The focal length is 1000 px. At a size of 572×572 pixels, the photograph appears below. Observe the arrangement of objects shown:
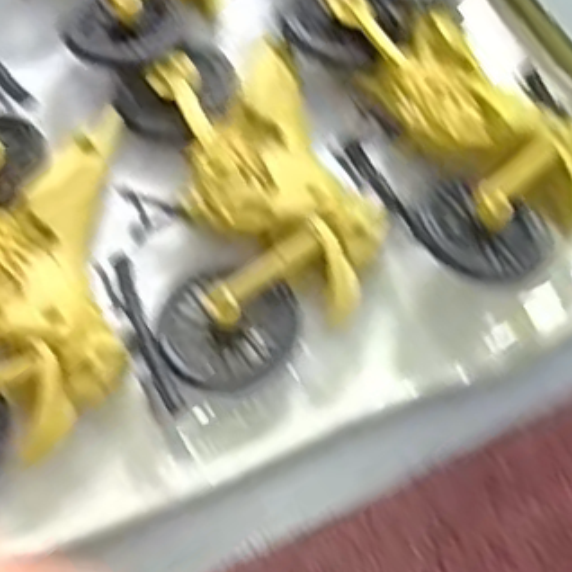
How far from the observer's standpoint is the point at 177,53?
301 mm

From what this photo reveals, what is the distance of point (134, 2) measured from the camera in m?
0.302

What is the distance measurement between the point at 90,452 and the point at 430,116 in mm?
132

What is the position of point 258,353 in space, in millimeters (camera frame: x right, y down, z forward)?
(-8, 18, 267)

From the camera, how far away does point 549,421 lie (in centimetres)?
27.6

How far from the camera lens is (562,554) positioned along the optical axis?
0.258m

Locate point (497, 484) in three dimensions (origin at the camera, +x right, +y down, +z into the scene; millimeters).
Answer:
(55, 52, 264)

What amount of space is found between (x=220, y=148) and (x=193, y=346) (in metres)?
0.060

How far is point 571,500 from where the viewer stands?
0.264 m

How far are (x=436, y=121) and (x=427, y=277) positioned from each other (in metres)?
0.044

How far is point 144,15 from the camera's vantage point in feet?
0.997

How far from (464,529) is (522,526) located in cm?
1.5

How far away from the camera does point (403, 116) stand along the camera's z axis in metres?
0.284

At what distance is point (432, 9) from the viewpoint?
0.997 ft

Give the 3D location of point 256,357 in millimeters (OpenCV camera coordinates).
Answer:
(-8, 19, 266)

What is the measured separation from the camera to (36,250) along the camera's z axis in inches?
10.67

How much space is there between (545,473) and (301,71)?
0.447ft

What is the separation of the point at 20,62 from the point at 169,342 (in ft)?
0.392
